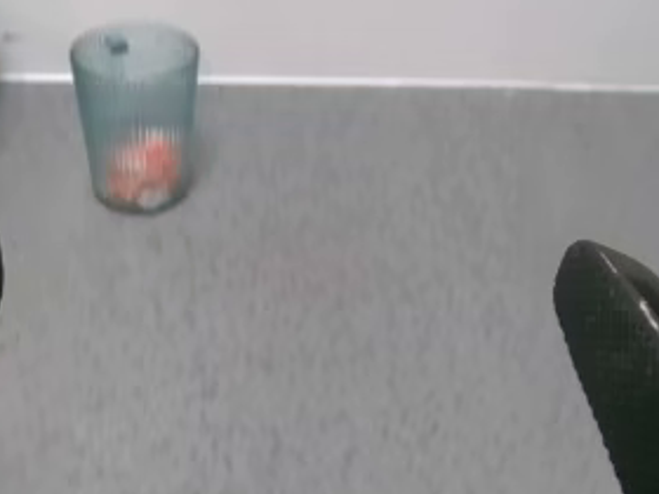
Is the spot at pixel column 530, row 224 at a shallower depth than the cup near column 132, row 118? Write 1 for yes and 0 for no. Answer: 0
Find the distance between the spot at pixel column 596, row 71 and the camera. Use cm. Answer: 75.0 centimeters, roughly.
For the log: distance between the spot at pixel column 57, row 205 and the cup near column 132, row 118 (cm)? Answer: They're about 9.9 centimeters apart.
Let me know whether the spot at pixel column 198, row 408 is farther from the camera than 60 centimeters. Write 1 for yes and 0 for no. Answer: 0
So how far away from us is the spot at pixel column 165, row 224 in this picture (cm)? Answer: 52.9 centimeters or so.
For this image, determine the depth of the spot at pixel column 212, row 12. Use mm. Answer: Its depth is about 665 millimeters.
